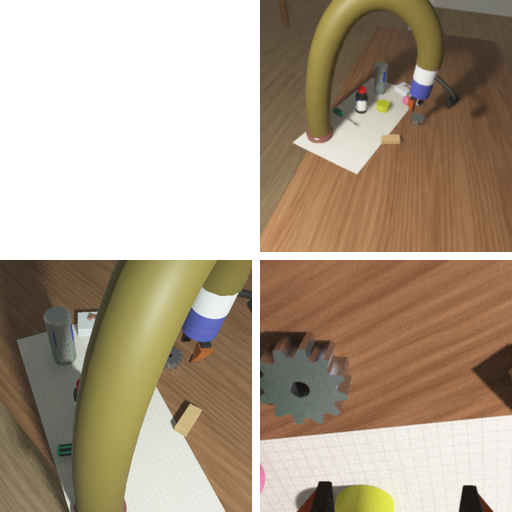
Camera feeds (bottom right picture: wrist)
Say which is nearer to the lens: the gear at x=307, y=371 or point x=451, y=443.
The gear at x=307, y=371
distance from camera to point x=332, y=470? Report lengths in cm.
27.5 cm
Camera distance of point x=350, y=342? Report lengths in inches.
7.9 in
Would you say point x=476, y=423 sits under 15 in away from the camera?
Yes
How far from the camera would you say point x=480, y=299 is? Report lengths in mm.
181 mm
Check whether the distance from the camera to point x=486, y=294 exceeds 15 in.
No
